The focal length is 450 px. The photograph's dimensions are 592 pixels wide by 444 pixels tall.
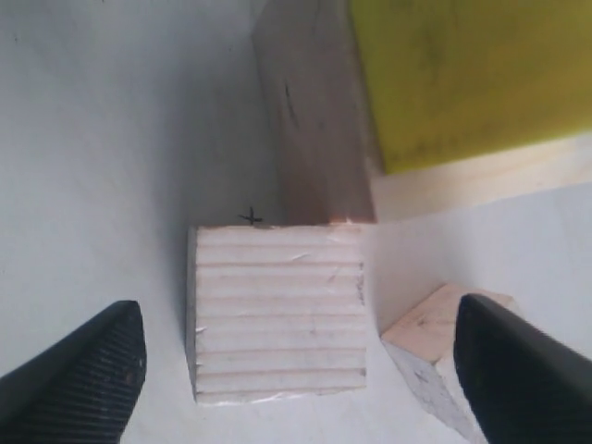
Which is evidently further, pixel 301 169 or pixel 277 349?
pixel 301 169

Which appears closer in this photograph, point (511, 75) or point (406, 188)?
point (511, 75)

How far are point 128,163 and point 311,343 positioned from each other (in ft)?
0.312

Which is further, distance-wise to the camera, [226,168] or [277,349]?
[226,168]

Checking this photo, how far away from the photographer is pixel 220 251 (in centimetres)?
12.8

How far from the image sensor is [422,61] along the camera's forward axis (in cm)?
8.8

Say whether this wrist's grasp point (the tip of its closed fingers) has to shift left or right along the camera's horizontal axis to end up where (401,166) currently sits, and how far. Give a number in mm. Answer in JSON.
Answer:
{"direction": "right", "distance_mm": 22}

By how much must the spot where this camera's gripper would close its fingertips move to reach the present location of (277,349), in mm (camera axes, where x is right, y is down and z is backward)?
(-6, 8, -10)

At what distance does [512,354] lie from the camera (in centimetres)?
8.6

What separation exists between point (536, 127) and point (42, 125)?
0.159 meters

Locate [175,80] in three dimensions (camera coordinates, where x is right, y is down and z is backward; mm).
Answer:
(-46, -47, -177)

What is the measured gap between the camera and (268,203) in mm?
184

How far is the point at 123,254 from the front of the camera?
0.168 meters

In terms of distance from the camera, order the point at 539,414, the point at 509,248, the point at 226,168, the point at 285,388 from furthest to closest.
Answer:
the point at 509,248
the point at 226,168
the point at 285,388
the point at 539,414

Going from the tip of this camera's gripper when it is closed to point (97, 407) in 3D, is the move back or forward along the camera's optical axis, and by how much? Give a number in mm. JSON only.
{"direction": "back", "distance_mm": 46}

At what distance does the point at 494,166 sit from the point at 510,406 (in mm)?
64

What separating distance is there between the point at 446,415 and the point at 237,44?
150 mm

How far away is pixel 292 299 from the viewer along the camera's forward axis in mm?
132

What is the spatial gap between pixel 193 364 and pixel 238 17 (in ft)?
0.438

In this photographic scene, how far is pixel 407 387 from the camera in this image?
0.194 meters

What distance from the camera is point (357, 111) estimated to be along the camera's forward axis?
108 mm

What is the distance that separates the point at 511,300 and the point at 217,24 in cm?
15.3

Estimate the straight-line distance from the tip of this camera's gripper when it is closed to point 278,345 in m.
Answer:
0.013

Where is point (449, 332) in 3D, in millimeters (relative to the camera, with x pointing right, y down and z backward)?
(32, 27, -95)

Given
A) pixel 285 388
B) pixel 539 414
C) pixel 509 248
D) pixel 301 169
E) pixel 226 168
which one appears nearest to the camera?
pixel 539 414

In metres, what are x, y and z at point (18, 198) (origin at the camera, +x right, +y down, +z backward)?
(-0.096, -0.002, -0.160)

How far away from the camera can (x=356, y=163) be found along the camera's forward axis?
112mm
